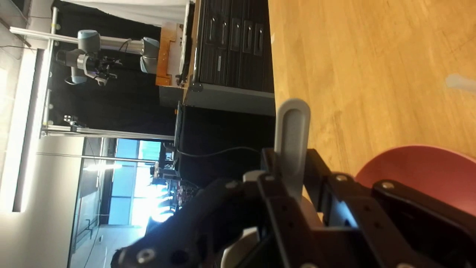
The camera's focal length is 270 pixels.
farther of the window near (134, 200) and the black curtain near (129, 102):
the window
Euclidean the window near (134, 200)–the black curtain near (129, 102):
3183 millimeters
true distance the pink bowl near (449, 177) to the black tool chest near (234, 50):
1515 millimeters
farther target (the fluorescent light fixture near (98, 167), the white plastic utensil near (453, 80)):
the fluorescent light fixture
